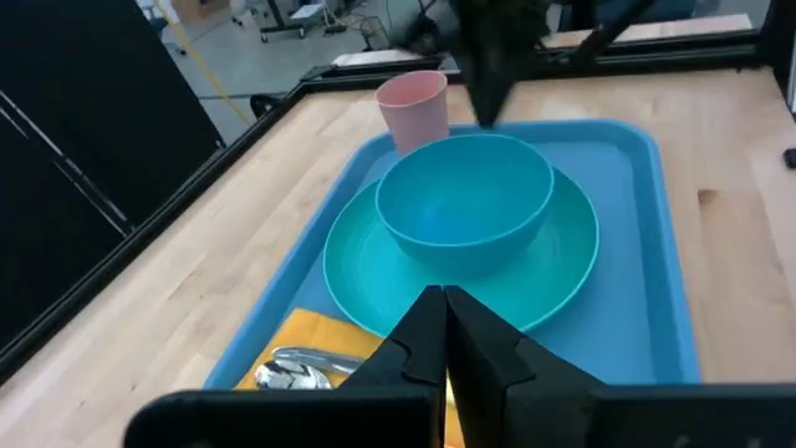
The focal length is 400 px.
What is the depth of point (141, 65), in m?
2.34
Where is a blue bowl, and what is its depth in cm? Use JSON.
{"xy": [465, 192], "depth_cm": 39.5}
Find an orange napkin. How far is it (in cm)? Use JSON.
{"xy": [314, 330], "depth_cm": 36.3}
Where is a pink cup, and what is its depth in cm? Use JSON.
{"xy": [404, 110], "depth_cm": 42.6}
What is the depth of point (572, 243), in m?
0.36
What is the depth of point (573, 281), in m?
0.32
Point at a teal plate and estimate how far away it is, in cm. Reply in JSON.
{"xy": [377, 280], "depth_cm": 39.7}
